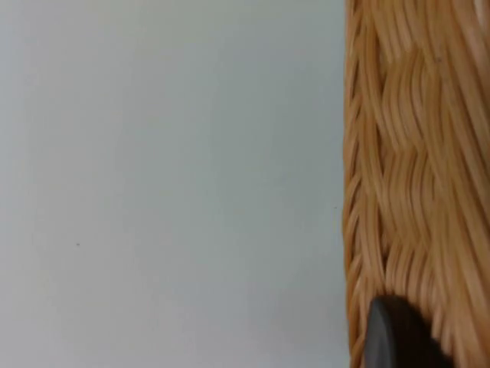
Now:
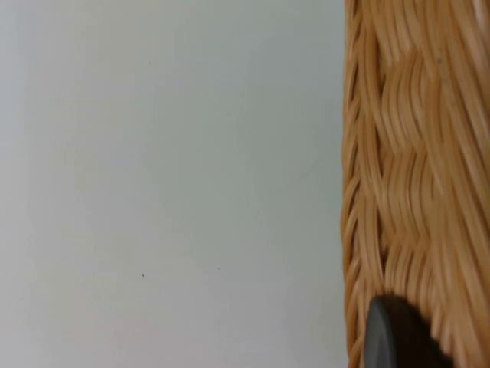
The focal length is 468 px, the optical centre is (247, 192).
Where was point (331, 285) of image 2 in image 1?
[288, 247]
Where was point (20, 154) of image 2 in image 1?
out of view
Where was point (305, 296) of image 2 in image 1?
[260, 258]
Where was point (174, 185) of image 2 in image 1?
[113, 136]
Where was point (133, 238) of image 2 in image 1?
[65, 195]
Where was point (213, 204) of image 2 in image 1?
[159, 158]
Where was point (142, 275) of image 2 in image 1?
[77, 237]
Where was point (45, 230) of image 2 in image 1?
out of view
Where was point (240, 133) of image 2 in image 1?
[189, 79]
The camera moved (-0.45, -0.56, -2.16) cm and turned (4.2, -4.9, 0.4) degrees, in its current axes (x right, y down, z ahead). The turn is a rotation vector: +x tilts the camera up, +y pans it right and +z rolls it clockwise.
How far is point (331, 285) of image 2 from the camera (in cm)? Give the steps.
Match in image 1: (288, 247)
Lens distortion: small
With the camera's turn undone = (288, 247) rotated by (-4.2, 4.9, -0.4) degrees = (330, 283)
Shift in y = 283 - 285 = -2 px, too small to triangulate
Depth: about 24.8 cm
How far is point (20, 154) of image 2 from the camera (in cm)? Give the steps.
Match in image 1: out of view, so can't triangulate
Depth: about 20.8 cm
